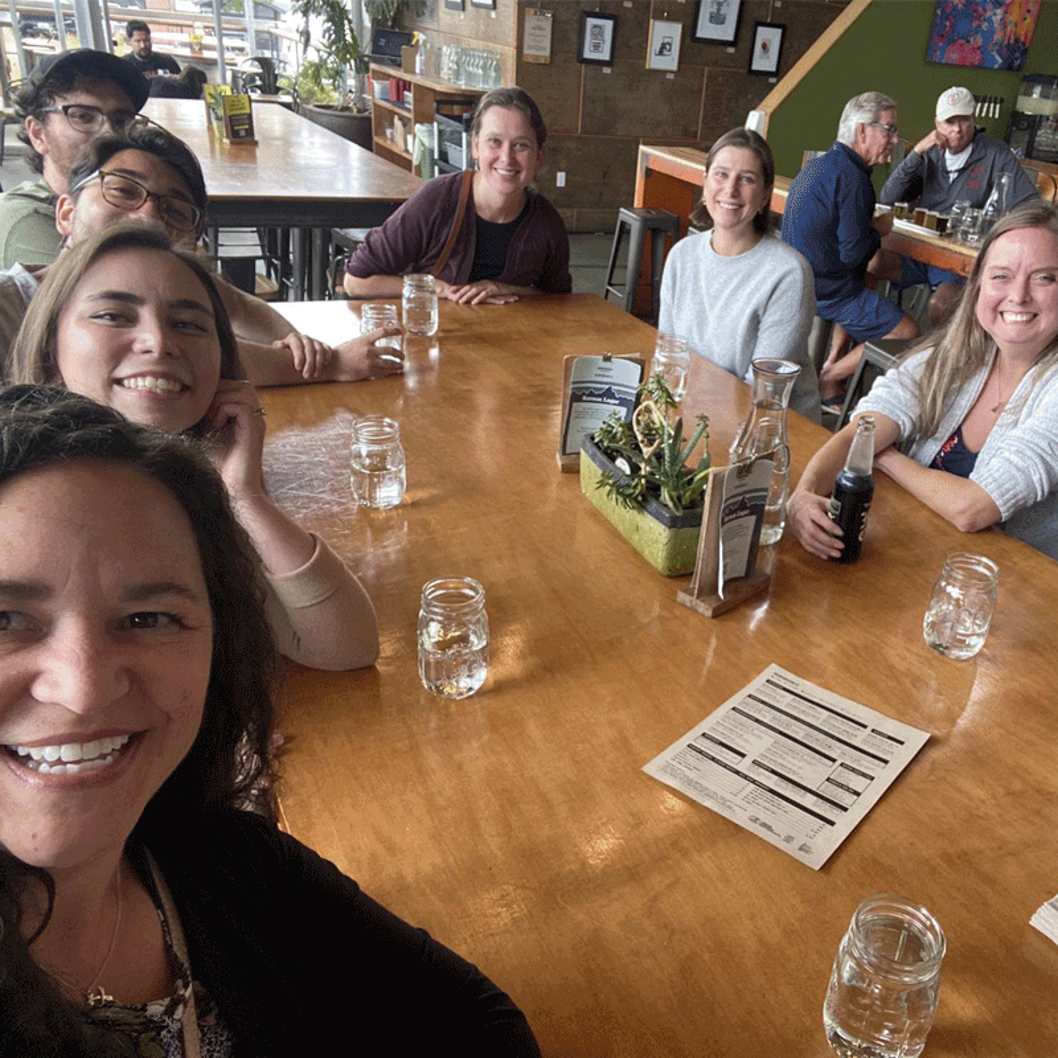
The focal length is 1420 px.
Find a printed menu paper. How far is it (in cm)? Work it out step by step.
Position in the image: (791, 763)
Opposite edges: (648, 763), (907, 763)
Apparent span = 907 - 648 = 259 px
Physical span: about 28.3 cm
Depth = focal length * physical span / apparent span = 1420 * 28.3 / 259 = 155.2 cm
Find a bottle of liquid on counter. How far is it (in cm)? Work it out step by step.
Position in the image: (854, 489)
Opposite edges: (845, 561), (865, 415)
Apparent span = sqrt((865 - 845)^2 + (561 - 415)^2) = 147 px
Physical span: about 19.6 cm
Depth = focal length * physical span / apparent span = 1420 * 19.6 / 147 = 189.3 cm
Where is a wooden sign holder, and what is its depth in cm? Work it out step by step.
Position in the image: (710, 560)
Opposite edges: (717, 616), (721, 467)
Apparent span = sqrt((721 - 717)^2 + (616 - 467)^2) = 149 px
Physical span: about 18.8 cm
Depth = focal length * physical span / apparent span = 1420 * 18.8 / 149 = 179.2 cm
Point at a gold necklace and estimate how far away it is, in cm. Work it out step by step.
Position in the image: (94, 987)
Opposite edges: (89, 1005), (119, 861)
Apparent span = sqrt((119 - 89)^2 + (1005 - 861)^2) = 147 px
Physical span: about 12.2 cm
Depth = focal length * physical span / apparent span = 1420 * 12.2 / 147 = 117.9 cm
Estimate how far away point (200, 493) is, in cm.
124.0
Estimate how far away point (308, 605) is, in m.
1.616
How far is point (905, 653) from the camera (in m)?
1.736
